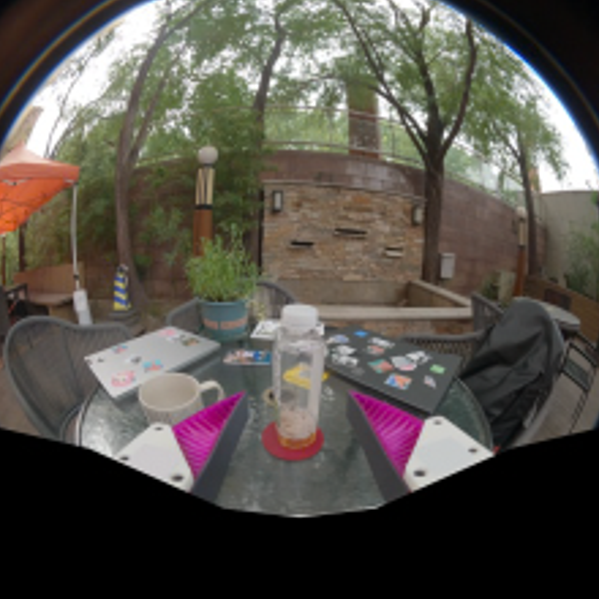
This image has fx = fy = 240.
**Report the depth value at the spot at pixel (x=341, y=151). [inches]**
120.0 in.

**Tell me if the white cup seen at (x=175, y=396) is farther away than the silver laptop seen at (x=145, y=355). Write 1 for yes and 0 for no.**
0

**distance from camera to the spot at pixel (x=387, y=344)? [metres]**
0.581 m.

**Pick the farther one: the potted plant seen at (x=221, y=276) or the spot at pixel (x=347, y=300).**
The spot at pixel (x=347, y=300).

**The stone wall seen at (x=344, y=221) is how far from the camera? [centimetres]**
323.9 cm.

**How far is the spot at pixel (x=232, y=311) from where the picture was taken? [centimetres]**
61.5 cm.

